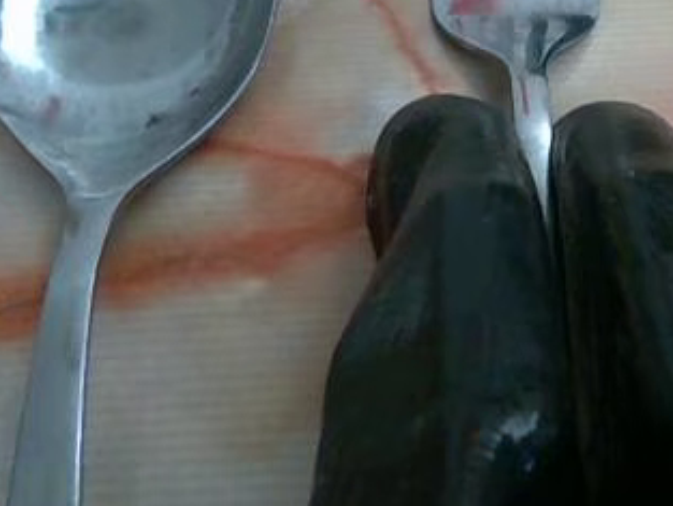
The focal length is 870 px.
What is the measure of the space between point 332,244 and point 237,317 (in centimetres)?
1.4

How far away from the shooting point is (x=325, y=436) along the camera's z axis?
6.8 cm

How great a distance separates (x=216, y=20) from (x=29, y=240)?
0.04 m

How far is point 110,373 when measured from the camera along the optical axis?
0.10m

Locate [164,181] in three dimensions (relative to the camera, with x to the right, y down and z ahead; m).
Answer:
(-0.021, -0.009, 0.110)

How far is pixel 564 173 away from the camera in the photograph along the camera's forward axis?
0.09m

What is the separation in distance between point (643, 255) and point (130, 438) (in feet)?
0.19

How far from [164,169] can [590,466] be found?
64mm

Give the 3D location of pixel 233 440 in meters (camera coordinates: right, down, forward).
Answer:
(-0.011, 0.019, 0.096)

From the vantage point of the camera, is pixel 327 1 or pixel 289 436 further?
pixel 327 1

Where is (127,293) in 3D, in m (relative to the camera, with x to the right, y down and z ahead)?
(-0.024, 0.004, 0.104)

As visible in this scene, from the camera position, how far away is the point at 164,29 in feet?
0.38

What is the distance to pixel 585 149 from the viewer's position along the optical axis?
0.299 feet

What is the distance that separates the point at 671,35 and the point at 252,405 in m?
0.07

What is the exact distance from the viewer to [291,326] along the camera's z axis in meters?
0.10

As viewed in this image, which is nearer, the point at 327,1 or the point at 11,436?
the point at 11,436

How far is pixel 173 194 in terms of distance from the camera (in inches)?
4.29

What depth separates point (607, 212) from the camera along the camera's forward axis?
2.94 inches

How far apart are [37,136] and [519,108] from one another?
0.06 meters

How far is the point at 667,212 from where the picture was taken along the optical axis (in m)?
0.07
